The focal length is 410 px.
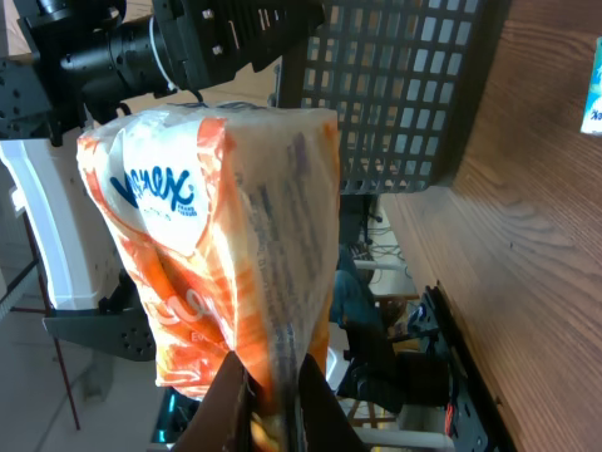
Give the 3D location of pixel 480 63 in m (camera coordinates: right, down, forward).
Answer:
(0.232, -0.210, 0.530)

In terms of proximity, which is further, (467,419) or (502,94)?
(502,94)

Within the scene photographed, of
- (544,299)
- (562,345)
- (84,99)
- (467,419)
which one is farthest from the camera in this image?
(467,419)

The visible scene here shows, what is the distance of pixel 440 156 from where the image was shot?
1.921ft

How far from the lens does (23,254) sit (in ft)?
11.12

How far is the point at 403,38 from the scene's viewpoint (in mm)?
498

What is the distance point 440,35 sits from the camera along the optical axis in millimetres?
503

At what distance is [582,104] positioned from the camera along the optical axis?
0.37 m

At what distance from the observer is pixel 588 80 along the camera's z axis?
0.37 metres

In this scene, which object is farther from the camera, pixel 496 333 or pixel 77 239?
pixel 496 333

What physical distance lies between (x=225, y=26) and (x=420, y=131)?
37.5cm

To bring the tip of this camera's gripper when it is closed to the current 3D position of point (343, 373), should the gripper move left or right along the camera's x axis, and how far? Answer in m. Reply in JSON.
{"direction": "right", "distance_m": 0.053}

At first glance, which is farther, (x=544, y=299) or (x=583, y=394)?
(x=544, y=299)

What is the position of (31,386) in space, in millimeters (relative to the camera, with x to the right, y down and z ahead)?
(-2552, 1517, 3724)

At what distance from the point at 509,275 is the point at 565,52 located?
229mm

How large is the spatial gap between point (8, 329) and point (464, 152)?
3990 millimetres

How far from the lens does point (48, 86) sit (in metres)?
0.31

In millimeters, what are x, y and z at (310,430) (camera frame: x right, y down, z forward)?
(1, 31, 61)

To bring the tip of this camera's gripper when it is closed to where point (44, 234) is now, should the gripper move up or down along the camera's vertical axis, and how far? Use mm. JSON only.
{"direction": "up", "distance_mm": 27}

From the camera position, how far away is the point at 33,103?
306 millimetres

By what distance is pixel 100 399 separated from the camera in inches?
162.79

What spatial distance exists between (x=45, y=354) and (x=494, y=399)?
4470 mm

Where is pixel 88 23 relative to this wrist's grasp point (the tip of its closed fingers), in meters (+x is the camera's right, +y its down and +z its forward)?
(-0.159, -0.190, 0.208)

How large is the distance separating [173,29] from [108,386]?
477.7 centimetres

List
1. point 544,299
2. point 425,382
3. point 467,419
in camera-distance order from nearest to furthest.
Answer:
point 544,299 < point 467,419 < point 425,382

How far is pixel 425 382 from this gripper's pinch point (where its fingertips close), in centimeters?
46.0

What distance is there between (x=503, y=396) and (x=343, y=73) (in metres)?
0.41
